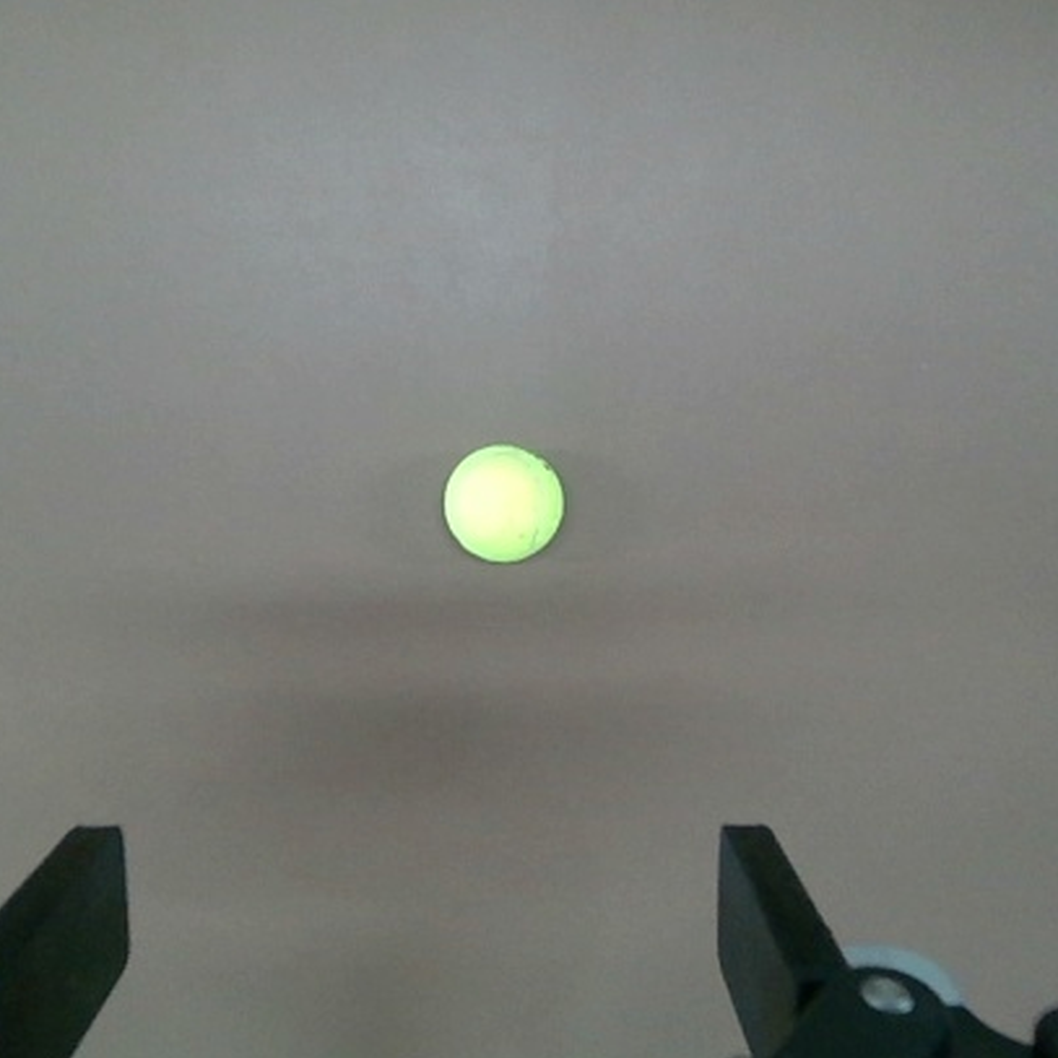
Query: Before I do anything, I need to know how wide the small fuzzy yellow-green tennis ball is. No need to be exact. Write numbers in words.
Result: six centimetres
